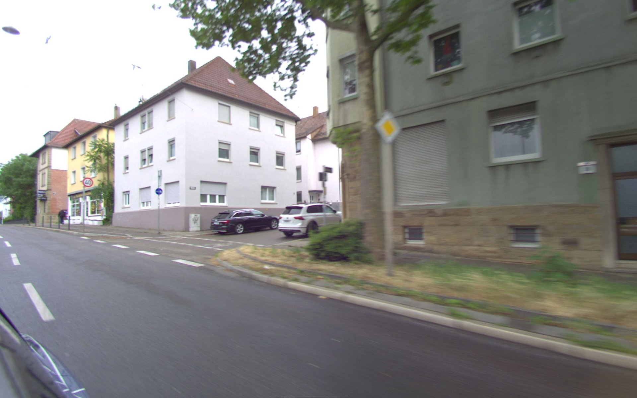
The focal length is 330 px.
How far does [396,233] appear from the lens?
18.3 ft

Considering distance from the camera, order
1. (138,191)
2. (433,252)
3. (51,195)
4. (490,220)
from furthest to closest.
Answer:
(51,195), (138,191), (433,252), (490,220)

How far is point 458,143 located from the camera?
10447 millimetres

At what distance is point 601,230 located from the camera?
8.15 meters

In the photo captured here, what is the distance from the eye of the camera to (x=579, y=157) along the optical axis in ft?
27.9

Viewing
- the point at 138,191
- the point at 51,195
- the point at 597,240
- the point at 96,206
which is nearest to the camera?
the point at 597,240

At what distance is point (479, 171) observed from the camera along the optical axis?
10.0 meters

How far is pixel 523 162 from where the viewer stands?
9295 mm

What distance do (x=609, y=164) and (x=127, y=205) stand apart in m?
30.9

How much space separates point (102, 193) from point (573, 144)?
3359cm

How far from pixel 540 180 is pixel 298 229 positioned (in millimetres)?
9915

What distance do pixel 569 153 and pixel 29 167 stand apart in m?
70.4

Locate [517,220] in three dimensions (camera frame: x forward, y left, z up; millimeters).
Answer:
(9348, -5751, -614)

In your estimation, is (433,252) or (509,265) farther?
(433,252)

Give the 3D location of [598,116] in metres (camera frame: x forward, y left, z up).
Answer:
(8.30, -7.13, 1.97)

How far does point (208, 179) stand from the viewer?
23.0 metres

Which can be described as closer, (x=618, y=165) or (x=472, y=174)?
(x=618, y=165)

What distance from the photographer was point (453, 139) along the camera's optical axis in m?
10.6

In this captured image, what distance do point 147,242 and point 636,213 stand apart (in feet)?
58.7

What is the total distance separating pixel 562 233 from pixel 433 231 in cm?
341

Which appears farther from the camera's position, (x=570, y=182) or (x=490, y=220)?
(x=490, y=220)

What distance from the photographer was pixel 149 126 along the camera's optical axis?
25.8 meters

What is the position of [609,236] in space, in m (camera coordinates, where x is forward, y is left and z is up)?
(8.08, -7.23, -0.92)
